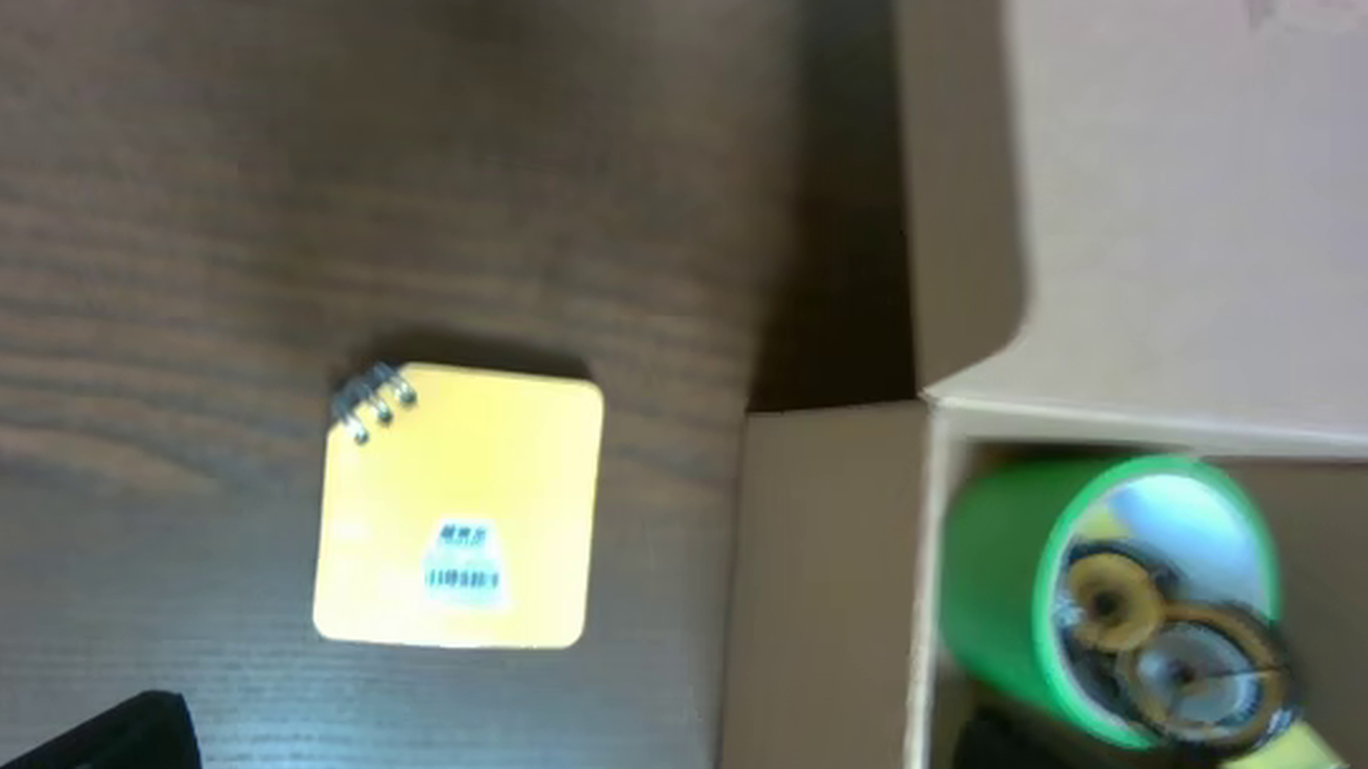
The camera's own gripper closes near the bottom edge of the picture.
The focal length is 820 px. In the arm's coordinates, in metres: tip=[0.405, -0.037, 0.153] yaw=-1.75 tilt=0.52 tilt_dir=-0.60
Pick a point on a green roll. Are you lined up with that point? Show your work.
Green roll: pixel (1154, 499)
Spot straight below the gripper: (448, 573)
Offset right in the image ≈ 0.219 m
Offset up in the image ≈ 0.022 m
Image right, in the arm's axes = (cos(yaw), sin(yaw)) = (cos(-1.75), sin(-1.75)) = (-0.178, -0.984)
Image up, in the arm's axes = (-sin(yaw), cos(yaw)) = (0.984, -0.178)
Move = offset right · image right + offset up · image up = 0.219 · (-0.178, -0.984) + 0.022 · (0.984, -0.178) = (-0.017, -0.219) m
Goal = tip + move = (0.405, -0.037) + (-0.017, -0.219) = (0.388, -0.256) m
Length of the move = √((-0.017)² + (-0.219)²) = 0.220 m
Lined up (within 0.02 m)? 0.220 ≥ 0.02, so no
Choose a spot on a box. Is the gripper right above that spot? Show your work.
Box: pixel (1136, 122)
Spot straight below the gripper: (448, 573)
Offset right in the image ≈ 0.164 m
Offset up in the image ≈ 0.119 m
Image right, in the arm's axes = (cos(yaw), sin(yaw)) = (cos(-1.75), sin(-1.75)) = (-0.178, -0.984)
Image up, in the arm's axes = (-sin(yaw), cos(yaw)) = (0.984, -0.178)
Move = offset right · image right + offset up · image up = 0.164 · (-0.178, -0.984) + 0.119 · (0.984, -0.178) = (0.088, -0.183) m
Goal = tip + move = (0.405, -0.037) + (0.088, -0.183) = (0.493, -0.220) m
Length of the move = √(0.088² + (-0.183)²) = 0.203 m
Lined up (within 0.02 m)? 0.203 ≥ 0.02, so no
